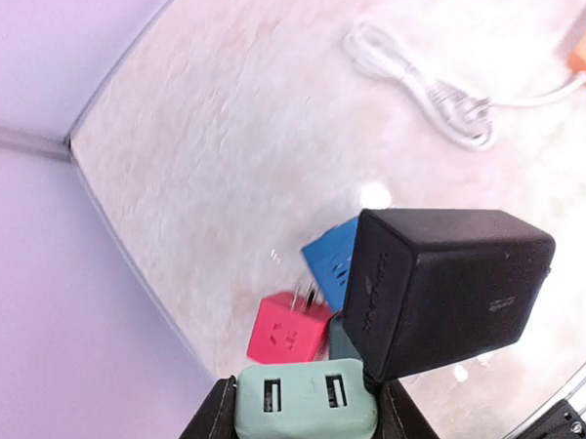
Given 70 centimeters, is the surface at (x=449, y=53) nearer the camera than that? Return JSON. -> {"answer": true}
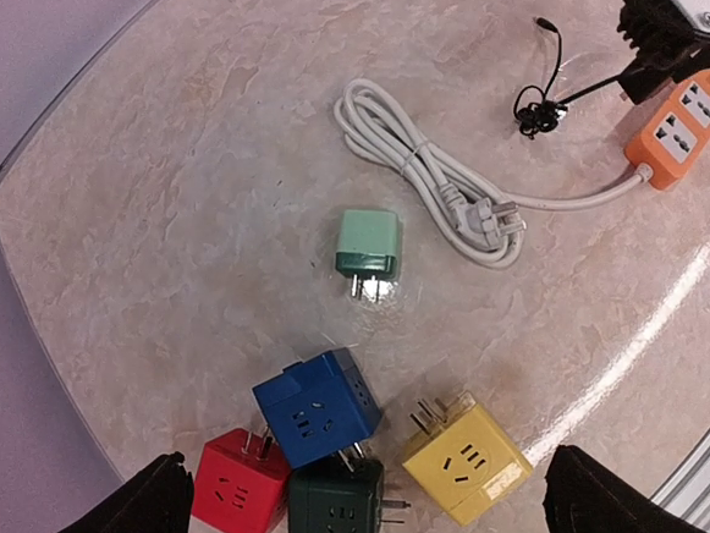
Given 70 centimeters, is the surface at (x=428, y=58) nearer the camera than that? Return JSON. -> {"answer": true}
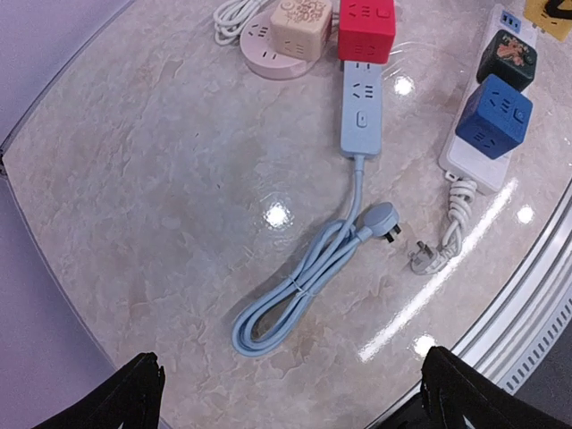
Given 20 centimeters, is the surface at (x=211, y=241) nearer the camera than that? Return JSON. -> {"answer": false}
